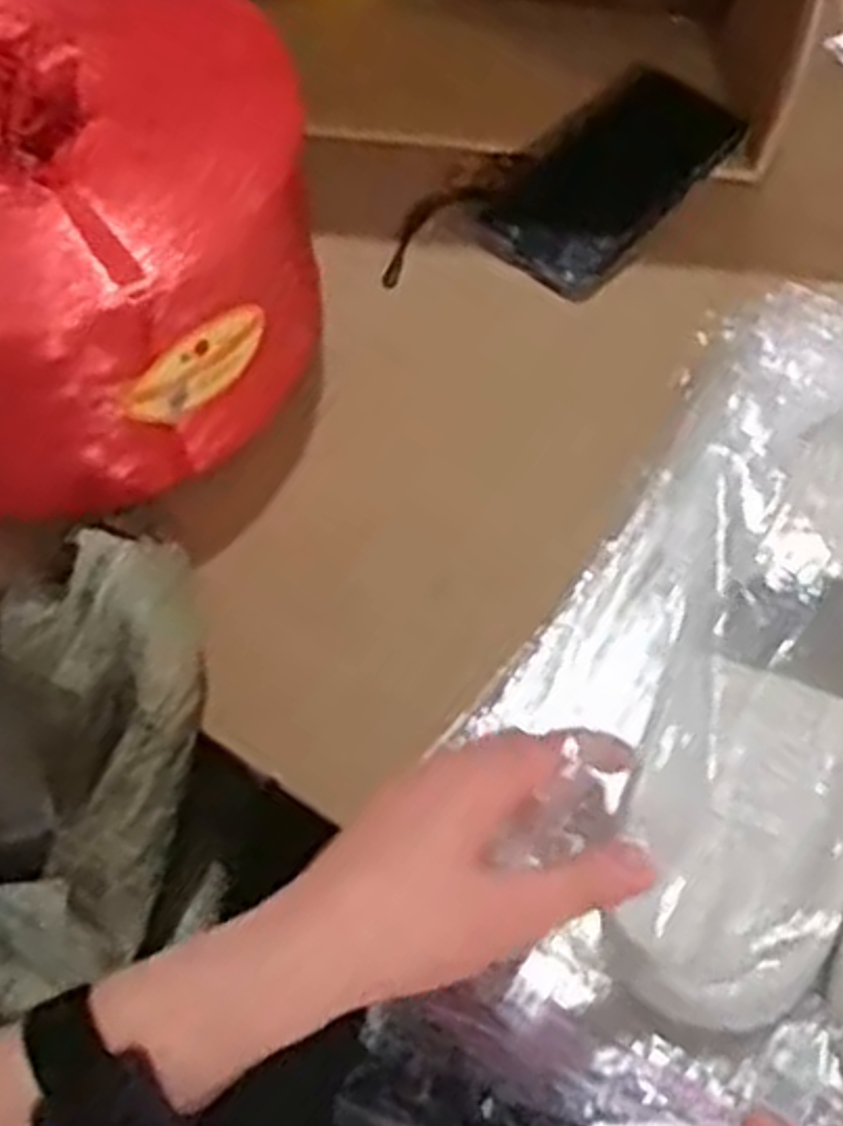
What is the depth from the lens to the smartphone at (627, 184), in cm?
81.1
